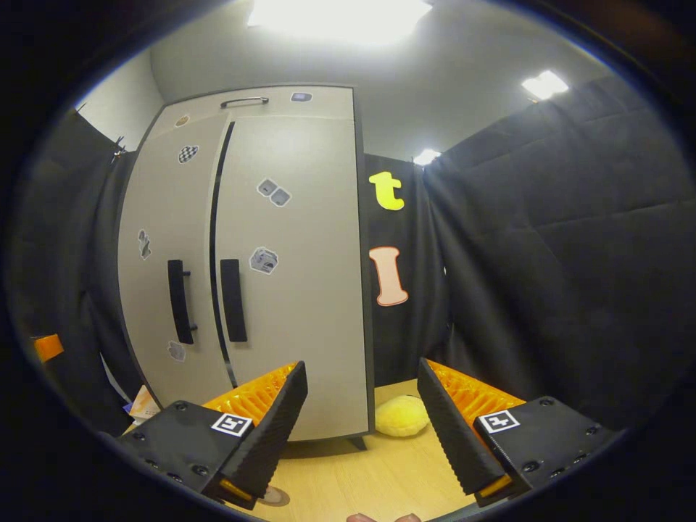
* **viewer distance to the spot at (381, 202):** 121 centimetres.
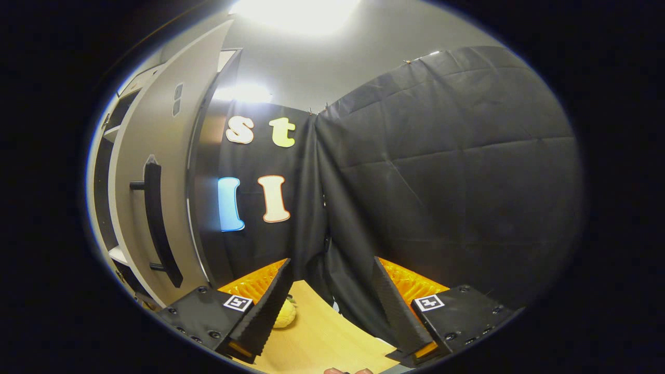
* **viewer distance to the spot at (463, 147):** 42 centimetres.
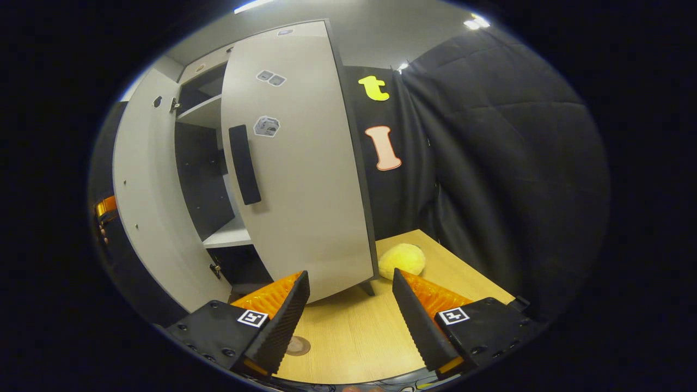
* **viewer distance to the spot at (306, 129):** 29 centimetres.
